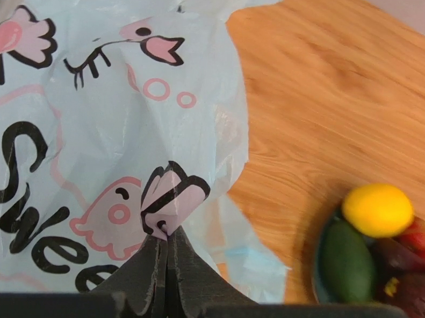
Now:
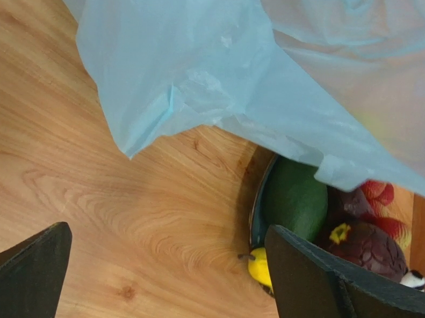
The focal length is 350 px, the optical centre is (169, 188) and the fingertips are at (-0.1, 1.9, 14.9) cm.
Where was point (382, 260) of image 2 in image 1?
out of view
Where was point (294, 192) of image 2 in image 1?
[339, 260]
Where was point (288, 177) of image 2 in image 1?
[333, 247]
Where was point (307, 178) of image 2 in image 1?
[347, 246]
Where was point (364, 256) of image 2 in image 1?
[414, 302]
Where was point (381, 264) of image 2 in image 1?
out of view
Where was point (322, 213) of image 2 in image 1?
[371, 273]
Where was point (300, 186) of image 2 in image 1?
[343, 254]
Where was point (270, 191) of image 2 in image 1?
[324, 261]
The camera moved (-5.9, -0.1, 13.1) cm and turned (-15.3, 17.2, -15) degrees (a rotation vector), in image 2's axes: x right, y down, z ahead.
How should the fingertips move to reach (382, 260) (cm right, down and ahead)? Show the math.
Match in image 1: out of view, so can't triangulate
Estimated depth ~ 29.4 cm
Right of the camera ~ 18.1 cm
Down from the camera ~ 6.1 cm
From the fingertips = (right, down, depth) - fingertips = (18.1, 6.1, 29.4) - (-0.1, 1.9, 14.9) = (18.2, 4.2, 14.5) cm
Between the fingers? no
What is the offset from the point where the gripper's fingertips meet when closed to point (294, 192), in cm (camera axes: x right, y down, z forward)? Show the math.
Match in image 1: (339, 260)
Lens distortion: small
Corrected for the turn = (339, 260) rotated by (15.3, -17.2, 15) degrees = (211, 188)
Shift in x = 211 - 294 = -83 px
Pixels from centre = 211 - 169 = 42 px
Depth = (focal length * move right - pixels from centre * move ahead) / shift = (350 * (-5.9) - 42 * 13.1) / (-83) = (-2065 - 550.2) / (-83) = -2615.2 / (-83) = 31.5 cm
Right of the camera = (x - centre x) * depth / focal length = (294 - 169) * 31.5 / 350 = 11.2 cm
Down from the camera = (y - centre y) * depth / focal length = (192 - 188) * 31.5 / 350 = 0.4 cm
From the fingertips = (right, down, depth) - fingertips = (11.2, 0.4, 31.5) - (-0.1, 1.9, 14.9) = (11.3, -1.5, 16.6) cm
Between the fingers? no
